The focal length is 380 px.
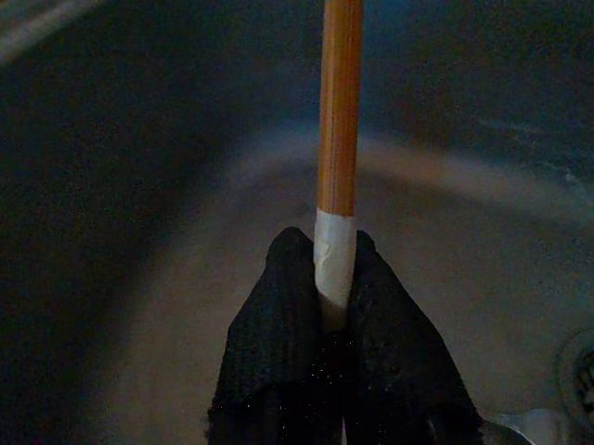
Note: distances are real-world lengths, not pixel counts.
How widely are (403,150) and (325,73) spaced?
0.783 feet

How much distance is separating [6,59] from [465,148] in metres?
0.28

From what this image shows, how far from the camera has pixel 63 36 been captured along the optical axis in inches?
6.13

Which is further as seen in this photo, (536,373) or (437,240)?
(437,240)

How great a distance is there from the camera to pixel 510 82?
9.53 inches

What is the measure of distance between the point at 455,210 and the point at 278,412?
27.1 cm

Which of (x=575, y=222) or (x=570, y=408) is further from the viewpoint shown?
(x=575, y=222)

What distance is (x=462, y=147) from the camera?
286 mm

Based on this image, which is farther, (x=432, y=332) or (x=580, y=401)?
(x=580, y=401)

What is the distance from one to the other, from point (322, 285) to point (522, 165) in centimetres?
27.0

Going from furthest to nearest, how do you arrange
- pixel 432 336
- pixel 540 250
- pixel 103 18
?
pixel 540 250 > pixel 103 18 > pixel 432 336

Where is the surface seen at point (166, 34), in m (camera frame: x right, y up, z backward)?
(-0.071, 0.100, -0.201)

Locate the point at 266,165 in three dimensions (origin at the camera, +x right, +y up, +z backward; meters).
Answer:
(-0.024, 0.042, -0.296)

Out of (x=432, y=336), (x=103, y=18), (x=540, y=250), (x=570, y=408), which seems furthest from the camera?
(x=540, y=250)

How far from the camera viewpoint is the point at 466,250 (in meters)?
0.28

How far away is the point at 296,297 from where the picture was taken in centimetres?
6.7

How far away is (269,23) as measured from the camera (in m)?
0.24

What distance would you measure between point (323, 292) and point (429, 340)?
2.2 centimetres

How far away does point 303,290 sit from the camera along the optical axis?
0.07 meters

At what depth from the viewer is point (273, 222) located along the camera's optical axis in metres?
0.28

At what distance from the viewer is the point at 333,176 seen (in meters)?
0.07

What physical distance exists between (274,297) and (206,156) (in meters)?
0.22

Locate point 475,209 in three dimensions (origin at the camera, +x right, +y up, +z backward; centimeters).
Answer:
(14.1, 0.7, -29.1)
